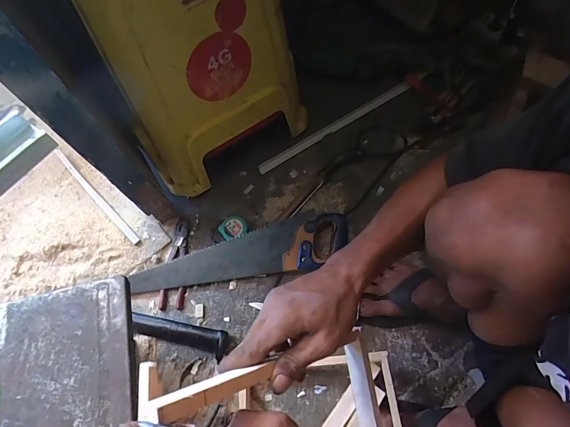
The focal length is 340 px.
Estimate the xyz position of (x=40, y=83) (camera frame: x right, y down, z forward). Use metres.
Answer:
(-0.277, -0.148, 0.382)

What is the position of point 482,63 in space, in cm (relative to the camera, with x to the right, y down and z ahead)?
(51.0, -38.8, 87.1)

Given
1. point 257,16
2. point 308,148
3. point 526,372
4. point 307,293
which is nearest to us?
point 307,293

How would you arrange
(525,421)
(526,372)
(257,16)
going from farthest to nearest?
(257,16)
(526,372)
(525,421)

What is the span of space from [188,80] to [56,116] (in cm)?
19.8

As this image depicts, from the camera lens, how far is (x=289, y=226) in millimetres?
686

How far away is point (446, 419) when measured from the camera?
52.6 centimetres

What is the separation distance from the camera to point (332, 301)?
311 millimetres

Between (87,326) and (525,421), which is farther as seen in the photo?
(87,326)

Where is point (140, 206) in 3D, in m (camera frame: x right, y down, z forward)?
(-0.277, -0.014, 0.648)

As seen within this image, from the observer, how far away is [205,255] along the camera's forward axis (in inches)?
26.66

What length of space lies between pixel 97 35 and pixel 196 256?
403 millimetres

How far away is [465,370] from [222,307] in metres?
0.459

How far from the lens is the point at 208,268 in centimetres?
67.1

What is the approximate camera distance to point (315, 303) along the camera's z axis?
1.013 feet

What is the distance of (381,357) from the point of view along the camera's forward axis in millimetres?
562

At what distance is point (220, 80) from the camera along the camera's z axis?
57.4cm

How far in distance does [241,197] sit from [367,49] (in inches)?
20.05

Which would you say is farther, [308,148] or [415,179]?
[308,148]

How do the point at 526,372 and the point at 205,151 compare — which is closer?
the point at 526,372

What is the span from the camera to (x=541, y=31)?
2.852ft

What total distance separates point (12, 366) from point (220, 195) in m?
0.454

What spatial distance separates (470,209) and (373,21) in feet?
3.018
